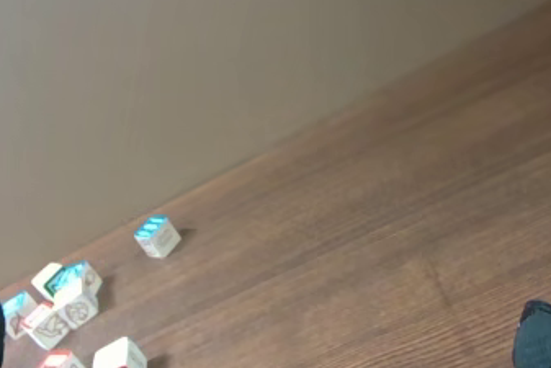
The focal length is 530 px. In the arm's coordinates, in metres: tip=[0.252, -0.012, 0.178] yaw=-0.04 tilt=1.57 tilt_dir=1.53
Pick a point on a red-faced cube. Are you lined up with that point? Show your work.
Red-faced cube: pixel (121, 363)
Where the gripper would land, going straight down: below the image
Offset right in the image ≈ -0.198 m
Offset up in the image ≈ 0.201 m
Image right, in the arm's axes = (cos(yaw), sin(yaw)) = (cos(-0.04), sin(-0.04)) = (0.999, -0.040)
Image up, in the arm's axes = (-sin(yaw), cos(yaw)) = (0.040, 0.999)
Move = offset right × image right + offset up × image up = -0.198 × (0.999, -0.040) + 0.201 × (0.040, 0.999) = (-0.190, 0.209) m
Target = tip + move = (0.252, -0.012) + (-0.190, 0.209) = (0.062, 0.197) m
Distance to move = √((-0.190)² + 0.209²) = 0.282 m
Lined up (within 0.02 m)? 0.282 ≥ 0.02, so no
